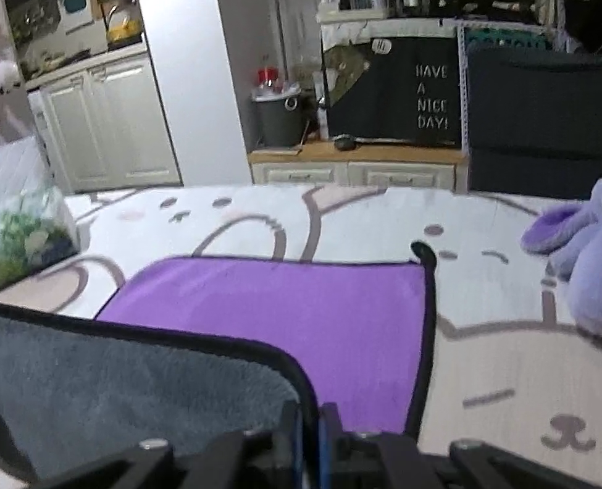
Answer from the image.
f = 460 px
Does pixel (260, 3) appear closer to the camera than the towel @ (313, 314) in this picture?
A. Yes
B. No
B.

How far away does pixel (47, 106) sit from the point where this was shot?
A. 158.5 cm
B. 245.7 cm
B.

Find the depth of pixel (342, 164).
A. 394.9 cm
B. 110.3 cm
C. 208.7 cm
C.

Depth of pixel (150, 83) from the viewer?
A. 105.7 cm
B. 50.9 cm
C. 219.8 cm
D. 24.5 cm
C.

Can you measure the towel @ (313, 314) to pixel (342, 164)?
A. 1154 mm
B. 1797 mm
B.

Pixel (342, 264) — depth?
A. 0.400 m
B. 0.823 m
A.

